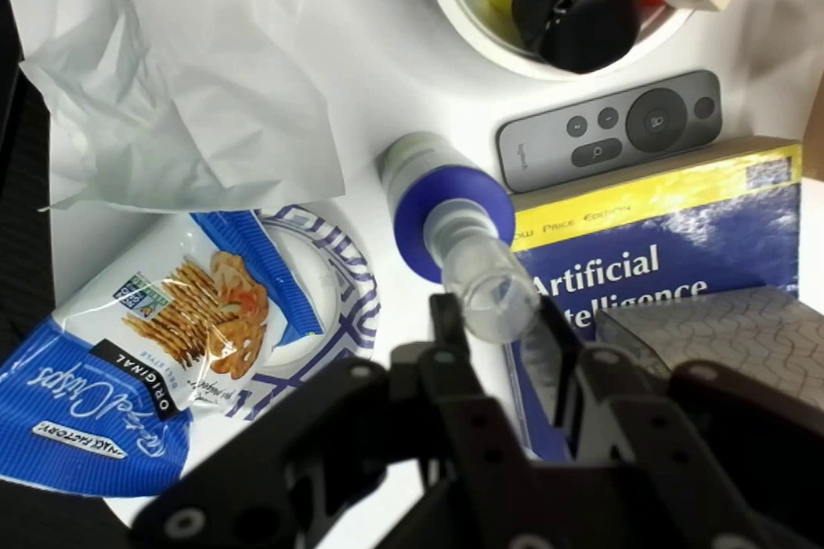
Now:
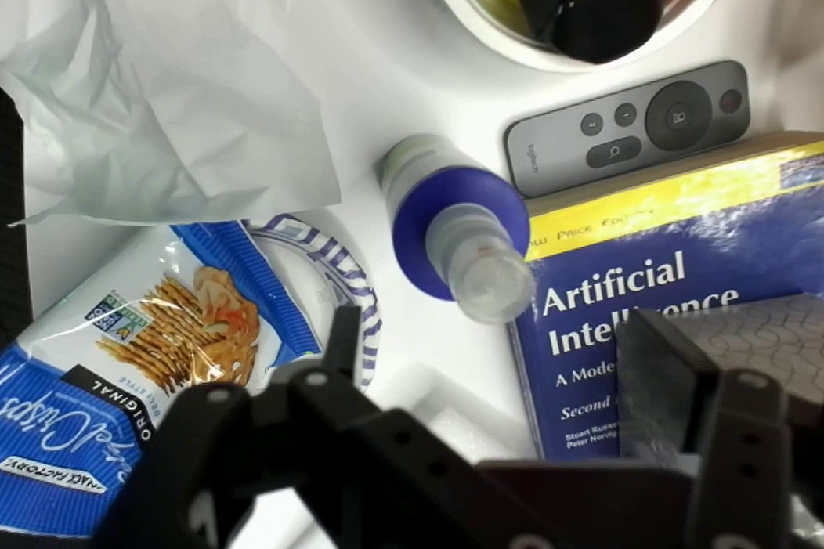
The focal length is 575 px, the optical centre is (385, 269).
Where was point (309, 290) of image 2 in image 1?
[312, 275]
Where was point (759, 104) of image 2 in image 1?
[730, 111]
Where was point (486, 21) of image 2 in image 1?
[481, 32]
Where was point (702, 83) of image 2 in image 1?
[678, 90]
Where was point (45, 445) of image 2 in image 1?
[73, 412]
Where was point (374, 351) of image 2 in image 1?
[373, 332]
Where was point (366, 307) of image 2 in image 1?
[366, 291]
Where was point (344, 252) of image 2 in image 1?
[347, 240]
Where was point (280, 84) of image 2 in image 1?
[290, 84]
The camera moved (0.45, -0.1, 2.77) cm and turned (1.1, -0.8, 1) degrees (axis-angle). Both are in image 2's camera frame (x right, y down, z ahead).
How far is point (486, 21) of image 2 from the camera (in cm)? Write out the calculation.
Match in image 1: (481, 32)
Lens distortion: small
With the camera's turn undone = (481, 32) rotated by (-1.1, 0.8, -1) degrees = (484, 43)
Parallax in y = 43 − 21 = 22 px
Pixels from centre = 43 − 269 = -226 px
Depth = (focal length × move down − pixels from centre × move ahead) ÷ parallax = (575 × (-0.1) − (-226) × 2.77) ÷ 22 = (-57.5 − (-626.02)) ÷ 22 = 568.52 ÷ 22 = 25.8 cm
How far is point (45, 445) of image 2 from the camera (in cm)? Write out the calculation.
Match in image 1: (73, 412)
Lens distortion: small
With the camera's turn undone = (73, 412) rotated by (-1.1, 0.8, -1) degrees = (84, 428)
Parallax in x = 84 − 45 = 39 px
Pixels from centre = 84 − 385 = -301 px
Depth = (focal length × move right − pixels from centre × move ahead) ÷ parallax = (575 × 0.45 − (-301) × 2.77) ÷ 39 = (258.75 − (-833.77)) ÷ 39 = 1092.52 ÷ 39 = 28.0 cm
